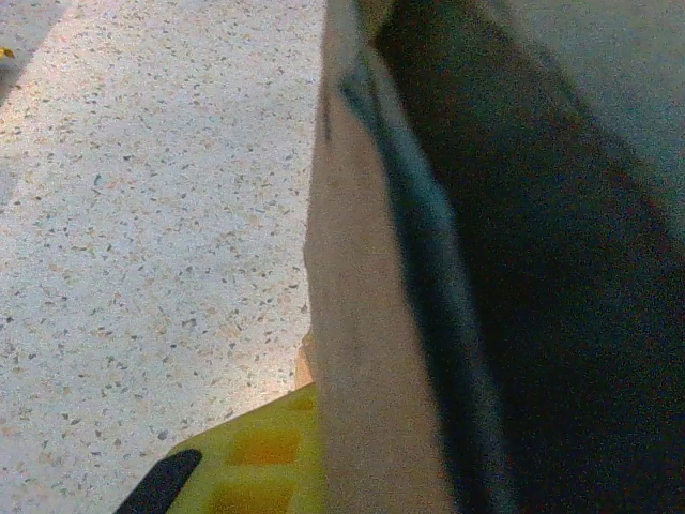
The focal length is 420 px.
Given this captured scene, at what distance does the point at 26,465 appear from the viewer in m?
0.142

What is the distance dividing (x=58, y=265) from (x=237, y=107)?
0.401 ft

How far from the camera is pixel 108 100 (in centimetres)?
22.7

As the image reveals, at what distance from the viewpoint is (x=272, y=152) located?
22.2cm

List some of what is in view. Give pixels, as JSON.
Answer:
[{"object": "paper box", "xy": [363, 321]}]

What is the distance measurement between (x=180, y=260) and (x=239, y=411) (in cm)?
7.2

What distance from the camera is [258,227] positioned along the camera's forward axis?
7.83 inches

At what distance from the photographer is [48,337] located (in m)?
0.163

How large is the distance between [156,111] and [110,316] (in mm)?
118

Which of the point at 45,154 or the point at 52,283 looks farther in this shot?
the point at 45,154

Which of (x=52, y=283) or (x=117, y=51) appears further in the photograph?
(x=117, y=51)

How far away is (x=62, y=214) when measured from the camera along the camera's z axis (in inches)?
7.49

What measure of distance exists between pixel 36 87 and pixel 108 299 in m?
0.140

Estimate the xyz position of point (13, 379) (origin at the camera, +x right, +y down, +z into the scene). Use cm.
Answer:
(-12.4, 4.6, 15.5)

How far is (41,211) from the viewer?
0.622ft

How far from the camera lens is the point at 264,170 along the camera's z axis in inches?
8.49

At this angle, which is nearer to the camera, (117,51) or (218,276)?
(218,276)

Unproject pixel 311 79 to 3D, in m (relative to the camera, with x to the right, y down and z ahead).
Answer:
(-0.019, -0.108, 0.254)
